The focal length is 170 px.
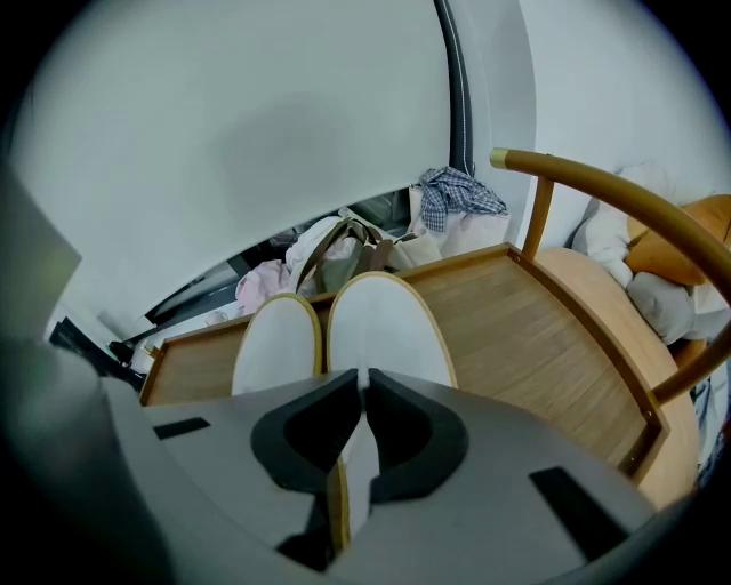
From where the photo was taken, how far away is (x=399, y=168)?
48.6cm

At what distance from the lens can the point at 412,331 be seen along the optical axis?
0.459 feet

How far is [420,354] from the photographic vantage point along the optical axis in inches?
5.18

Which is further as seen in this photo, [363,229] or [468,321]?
[363,229]

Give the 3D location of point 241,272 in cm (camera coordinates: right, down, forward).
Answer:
(-48.3, -6.4, 58.0)

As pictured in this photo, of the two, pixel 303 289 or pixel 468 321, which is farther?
pixel 303 289

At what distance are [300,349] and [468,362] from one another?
15.1cm

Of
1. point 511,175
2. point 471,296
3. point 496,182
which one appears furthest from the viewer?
point 496,182

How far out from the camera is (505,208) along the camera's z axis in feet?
1.285

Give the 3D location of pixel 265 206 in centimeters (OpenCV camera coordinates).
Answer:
(-30.8, -25.2, 45.2)

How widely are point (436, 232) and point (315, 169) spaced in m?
0.400

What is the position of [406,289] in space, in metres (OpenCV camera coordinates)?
(0.036, 0.000, 0.158)

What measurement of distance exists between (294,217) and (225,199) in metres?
0.221

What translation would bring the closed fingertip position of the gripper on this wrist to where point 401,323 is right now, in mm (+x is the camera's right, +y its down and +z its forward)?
(37, -23, 38)

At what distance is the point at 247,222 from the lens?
463 millimetres

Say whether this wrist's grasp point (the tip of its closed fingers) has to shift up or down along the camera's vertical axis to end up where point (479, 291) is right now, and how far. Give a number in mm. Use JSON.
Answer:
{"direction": "up", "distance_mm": 50}

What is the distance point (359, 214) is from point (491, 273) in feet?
2.176

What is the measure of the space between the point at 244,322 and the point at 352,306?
6.23 inches

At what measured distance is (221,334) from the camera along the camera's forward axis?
0.682 ft

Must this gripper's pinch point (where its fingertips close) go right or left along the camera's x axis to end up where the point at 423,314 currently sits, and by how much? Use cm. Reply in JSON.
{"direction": "right", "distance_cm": 5.6}

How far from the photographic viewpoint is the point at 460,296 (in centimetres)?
17.2

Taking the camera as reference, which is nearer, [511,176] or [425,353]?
[425,353]

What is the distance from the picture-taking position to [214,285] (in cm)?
79.4

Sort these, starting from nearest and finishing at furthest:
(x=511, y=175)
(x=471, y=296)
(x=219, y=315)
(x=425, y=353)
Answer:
1. (x=425, y=353)
2. (x=471, y=296)
3. (x=511, y=175)
4. (x=219, y=315)

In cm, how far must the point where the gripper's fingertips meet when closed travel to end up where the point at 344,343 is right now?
4.2

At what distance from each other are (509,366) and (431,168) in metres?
0.597

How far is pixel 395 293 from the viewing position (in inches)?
6.23
